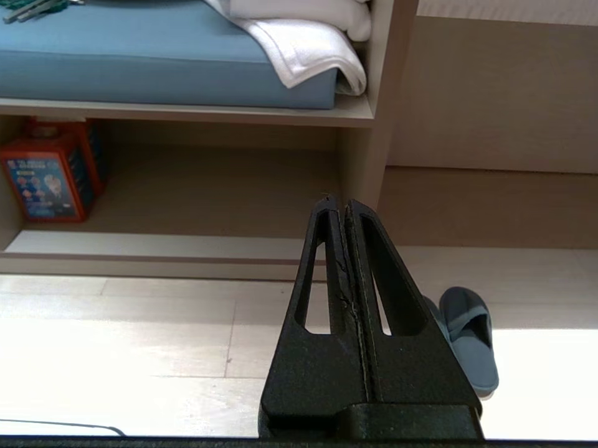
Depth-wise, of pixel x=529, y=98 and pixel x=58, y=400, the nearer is pixel x=58, y=400.
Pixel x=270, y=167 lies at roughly 119.7 centimetres from the camera.
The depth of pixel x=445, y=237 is 110.4 centimetres.
